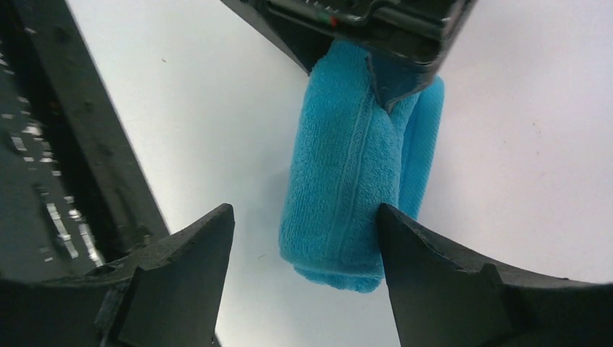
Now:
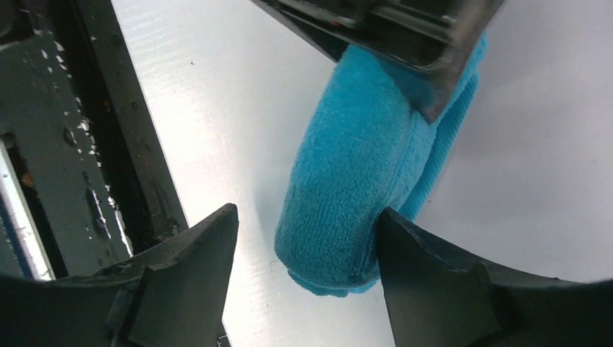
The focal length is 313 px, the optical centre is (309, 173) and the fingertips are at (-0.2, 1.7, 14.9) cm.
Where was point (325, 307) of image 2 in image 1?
[314, 307]
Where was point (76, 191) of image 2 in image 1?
[26, 207]
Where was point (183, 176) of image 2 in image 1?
[159, 180]
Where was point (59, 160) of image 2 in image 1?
[1, 171]
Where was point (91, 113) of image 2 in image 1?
[40, 115]
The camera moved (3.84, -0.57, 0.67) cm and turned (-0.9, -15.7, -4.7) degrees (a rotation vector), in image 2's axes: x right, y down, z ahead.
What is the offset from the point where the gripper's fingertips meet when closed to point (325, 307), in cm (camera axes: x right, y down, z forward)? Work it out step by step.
In image 1: (314, 307)
Lens distortion: small
Without the rotation = (314, 307) rotated by (0.9, 15.7, 4.7) degrees = (391, 310)
Shift in x = 391 - 325 = 66 px
Pixels from centre = 391 - 309 = 82 px
Depth = (focal length * move right - pixels from centre * move ahead) / shift = (313 * 3.84 - 82 * 0.67) / 66 = (1201.92 - 54.94) / 66 = 1146.98 / 66 = 17.4 cm
Right of the camera = (x - centre x) * depth / focal length = (325 - 309) * 17.4 / 313 = 0.9 cm
Down from the camera = (y - centre y) * depth / focal length = (307 - 173) * 17.4 / 313 = 7.4 cm
From the fingertips = (right, down, depth) - fingertips = (0.9, 7.4, 17.4) - (-0.2, 1.7, 14.9) = (1.1, 5.7, 2.5) cm
Would closing now pinch that exact spot? no
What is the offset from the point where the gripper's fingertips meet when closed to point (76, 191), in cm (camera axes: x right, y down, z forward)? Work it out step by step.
In image 1: (26, 207)
Lens distortion: small
Without the rotation = (26, 207) rotated by (0.9, 15.7, 4.7) degrees = (152, 180)
Shift in x = 152 - 76 = 76 px
Pixels from centre = 152 - 309 = -157 px
Depth = (focal length * move right - pixels from centre * move ahead) / shift = (313 * 3.84 - (-157) * 0.67) / 76 = (1201.92 - (-105.19)) / 76 = 1307.11 / 76 = 17.2 cm
Right of the camera: about -13.0 cm
Down from the camera: about 1.0 cm
From the fingertips = (right, down, depth) - fingertips = (-13.0, 1.0, 17.2) - (-0.2, 1.7, 14.9) = (-12.8, -0.7, 2.3) cm
Would closing now pinch that exact spot? no
